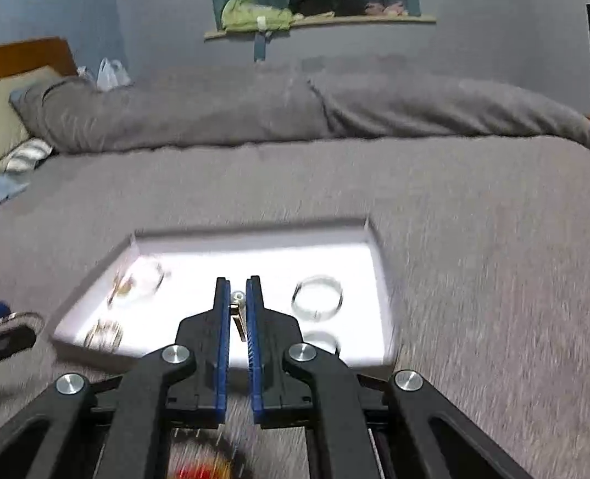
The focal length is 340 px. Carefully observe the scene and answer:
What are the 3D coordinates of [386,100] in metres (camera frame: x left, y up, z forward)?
(-0.217, 0.305, 0.701)

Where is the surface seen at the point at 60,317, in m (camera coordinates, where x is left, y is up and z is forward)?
(0.219, -0.081, 0.261)

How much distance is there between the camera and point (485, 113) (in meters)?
0.647

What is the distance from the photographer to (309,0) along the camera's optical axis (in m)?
1.883

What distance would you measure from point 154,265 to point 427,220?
0.339m

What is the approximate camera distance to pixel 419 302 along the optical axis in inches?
11.24

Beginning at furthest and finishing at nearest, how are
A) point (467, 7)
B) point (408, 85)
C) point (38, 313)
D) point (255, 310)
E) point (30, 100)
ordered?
point (467, 7)
point (30, 100)
point (408, 85)
point (38, 313)
point (255, 310)

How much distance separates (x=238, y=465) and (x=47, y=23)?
2.201m

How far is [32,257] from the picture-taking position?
409mm

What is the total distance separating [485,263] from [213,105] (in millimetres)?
748

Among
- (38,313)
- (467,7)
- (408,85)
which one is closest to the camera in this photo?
(38,313)

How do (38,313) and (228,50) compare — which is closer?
(38,313)

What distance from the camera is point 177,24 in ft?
6.356

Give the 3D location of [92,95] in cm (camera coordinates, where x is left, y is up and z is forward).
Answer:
(78.6, 56.3, 107.0)

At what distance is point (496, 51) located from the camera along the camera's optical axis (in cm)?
180.2

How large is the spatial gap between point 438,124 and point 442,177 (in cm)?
24.3

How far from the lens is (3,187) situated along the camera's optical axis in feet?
2.139

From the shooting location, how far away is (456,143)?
635 mm

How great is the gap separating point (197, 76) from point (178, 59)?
1134 millimetres

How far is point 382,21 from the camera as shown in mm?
1857

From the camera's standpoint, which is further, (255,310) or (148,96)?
(148,96)

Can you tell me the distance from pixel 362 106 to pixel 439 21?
5.880ft

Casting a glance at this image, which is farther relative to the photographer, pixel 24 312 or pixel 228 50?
pixel 228 50
